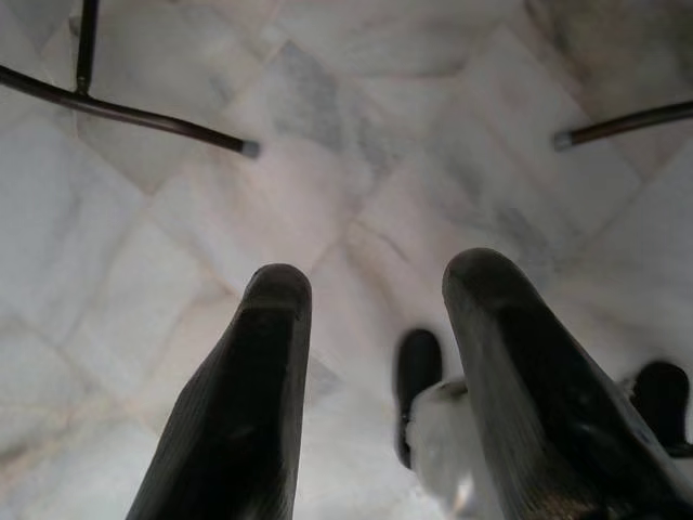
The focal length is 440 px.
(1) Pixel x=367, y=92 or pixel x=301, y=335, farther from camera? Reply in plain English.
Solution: Pixel x=367, y=92, by depth.
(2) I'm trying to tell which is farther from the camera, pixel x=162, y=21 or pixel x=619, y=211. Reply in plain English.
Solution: I think pixel x=162, y=21.
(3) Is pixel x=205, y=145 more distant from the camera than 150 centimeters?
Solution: no
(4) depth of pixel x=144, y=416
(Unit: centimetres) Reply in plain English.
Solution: Maybe 69.6 centimeters.
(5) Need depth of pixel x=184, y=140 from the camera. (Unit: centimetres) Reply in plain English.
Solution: Maybe 71.2 centimeters.
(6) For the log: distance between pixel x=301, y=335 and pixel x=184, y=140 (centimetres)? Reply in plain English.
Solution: It's about 70.5 centimeters.
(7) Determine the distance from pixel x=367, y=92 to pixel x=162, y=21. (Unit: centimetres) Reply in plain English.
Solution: 37.9 centimeters
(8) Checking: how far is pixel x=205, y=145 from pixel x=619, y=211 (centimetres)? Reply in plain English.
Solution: Just about 62.3 centimeters.
